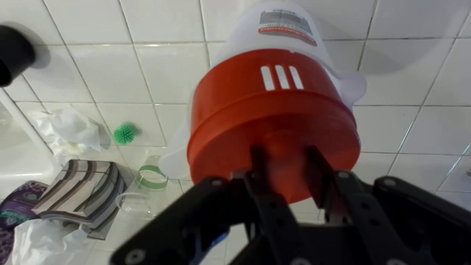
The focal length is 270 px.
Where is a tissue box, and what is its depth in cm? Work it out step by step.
Pixel: (77, 199)
Opposite edges: (70, 221), (94, 161)
Size in the image = √((94 − 70)² + (221 − 161)²) = 65 px
Real size ≈ 13.3 cm
Depth = focal length × real size / size in the image = 270 × 13.3 / 65 = 55.2 cm
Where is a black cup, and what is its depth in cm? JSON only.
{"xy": [17, 50], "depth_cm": 40.6}
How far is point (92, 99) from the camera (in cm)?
49.5
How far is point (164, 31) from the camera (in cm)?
39.1
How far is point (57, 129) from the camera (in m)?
0.496
